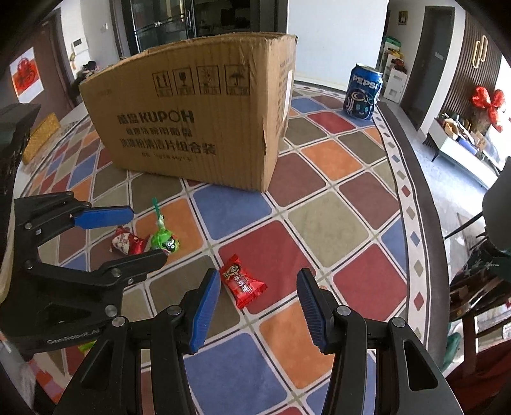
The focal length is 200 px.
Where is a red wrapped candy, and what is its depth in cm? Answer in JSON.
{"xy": [243, 283], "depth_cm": 14.2}
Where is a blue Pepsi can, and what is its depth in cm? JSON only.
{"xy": [363, 92], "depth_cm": 25.9}
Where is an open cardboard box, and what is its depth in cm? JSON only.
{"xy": [194, 121], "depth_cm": 14.1}
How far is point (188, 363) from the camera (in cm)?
12.0
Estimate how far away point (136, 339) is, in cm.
5.9
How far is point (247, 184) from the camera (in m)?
0.195
